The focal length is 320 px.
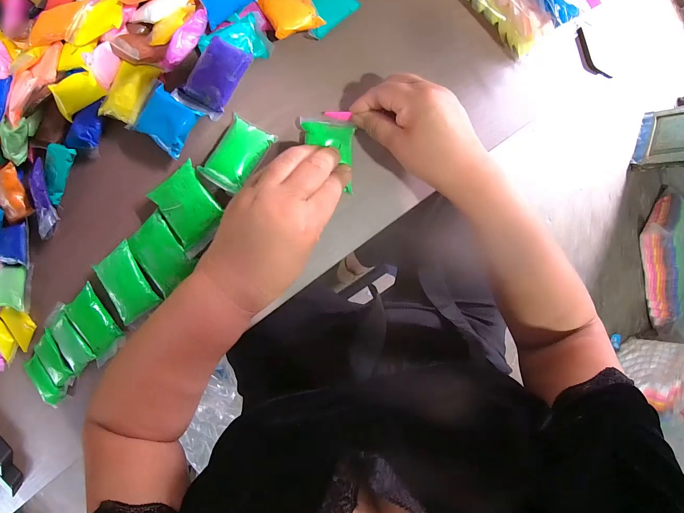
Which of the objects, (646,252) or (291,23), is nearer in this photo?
(291,23)

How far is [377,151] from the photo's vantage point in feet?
0.99

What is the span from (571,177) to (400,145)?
1305mm

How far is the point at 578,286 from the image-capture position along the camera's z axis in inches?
9.23

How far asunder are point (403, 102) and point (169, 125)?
0.20 meters

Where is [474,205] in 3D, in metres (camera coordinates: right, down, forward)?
(0.105, -0.040, 0.239)

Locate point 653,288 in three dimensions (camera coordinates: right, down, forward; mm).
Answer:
(1861, 192, 1250)

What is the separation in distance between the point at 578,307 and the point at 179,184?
0.37 metres

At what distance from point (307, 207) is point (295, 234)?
0.02m

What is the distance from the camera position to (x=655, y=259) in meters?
1.19

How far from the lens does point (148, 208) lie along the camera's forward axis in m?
0.26

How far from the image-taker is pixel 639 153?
3.730 ft

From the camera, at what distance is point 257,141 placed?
26.2 centimetres

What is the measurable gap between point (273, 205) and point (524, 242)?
0.644ft

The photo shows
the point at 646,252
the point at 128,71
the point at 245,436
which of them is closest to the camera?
the point at 128,71

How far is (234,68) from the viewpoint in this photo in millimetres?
241

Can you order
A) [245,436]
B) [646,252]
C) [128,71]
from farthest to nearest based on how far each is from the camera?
[646,252] → [245,436] → [128,71]

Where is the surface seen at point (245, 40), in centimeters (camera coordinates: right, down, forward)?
(-9.5, -20.4, 24.8)

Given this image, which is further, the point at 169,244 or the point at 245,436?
the point at 245,436

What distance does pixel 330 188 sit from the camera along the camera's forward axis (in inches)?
9.42

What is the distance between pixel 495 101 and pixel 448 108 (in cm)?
16.6

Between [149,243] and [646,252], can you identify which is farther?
[646,252]

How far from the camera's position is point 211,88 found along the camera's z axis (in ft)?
0.81
